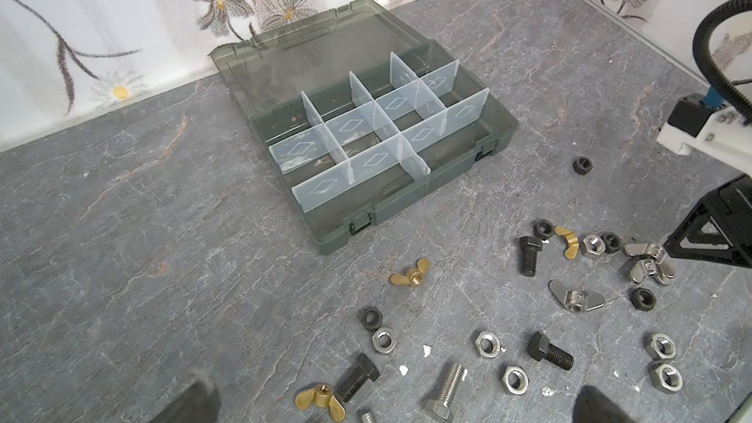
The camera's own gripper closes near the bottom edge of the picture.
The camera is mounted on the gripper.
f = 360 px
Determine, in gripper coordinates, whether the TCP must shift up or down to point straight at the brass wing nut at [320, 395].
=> down
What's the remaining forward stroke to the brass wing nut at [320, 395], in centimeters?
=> approximately 15.8 cm
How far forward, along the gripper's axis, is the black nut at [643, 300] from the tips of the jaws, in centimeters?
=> approximately 24.6 cm
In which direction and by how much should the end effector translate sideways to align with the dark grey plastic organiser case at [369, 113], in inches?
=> left: 1.0 in
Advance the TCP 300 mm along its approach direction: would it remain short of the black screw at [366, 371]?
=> no
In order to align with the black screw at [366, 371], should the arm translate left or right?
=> left
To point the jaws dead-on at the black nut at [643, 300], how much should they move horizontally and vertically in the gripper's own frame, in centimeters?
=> right: 28.6 cm, down: 19.3 cm
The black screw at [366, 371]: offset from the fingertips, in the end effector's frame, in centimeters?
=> left: 2.3 cm, down: 20.3 cm, forward: 17.1 cm
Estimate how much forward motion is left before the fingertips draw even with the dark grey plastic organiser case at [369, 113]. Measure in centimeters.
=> approximately 40.6 cm
